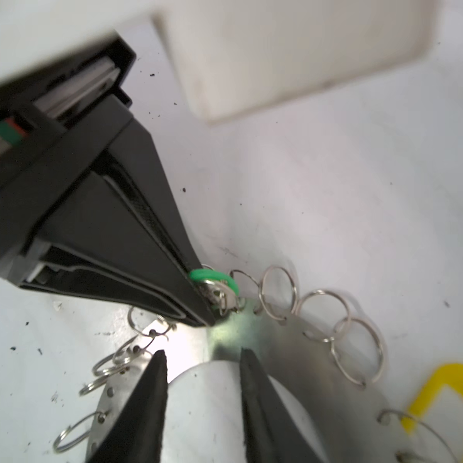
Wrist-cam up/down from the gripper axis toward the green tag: up
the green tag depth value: 0.10m
